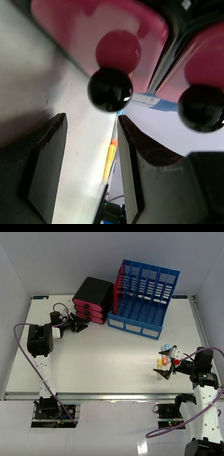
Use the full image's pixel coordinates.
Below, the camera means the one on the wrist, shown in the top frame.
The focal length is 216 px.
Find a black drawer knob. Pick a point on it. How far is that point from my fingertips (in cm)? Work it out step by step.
Where the fingertips would meet: pixel (91, 119), depth ~ 14.9 cm
Black drawer knob: pixel (110, 90), depth ~ 12.2 cm
Forward = object depth - fingertip depth = 12.2 - 14.9 = -2.7 cm
Right of the fingertips ~ 1.1 cm
Down from the fingertips ~ -1.9 cm
Straight-line distance = sqrt(forward**2 + right**2 + down**2) = sqrt((-2.7)**2 + 1.1**2 + (-1.9)**2) = 3.5 cm
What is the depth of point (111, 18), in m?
0.070
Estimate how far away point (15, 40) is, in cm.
8.7
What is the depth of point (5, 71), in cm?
8.6
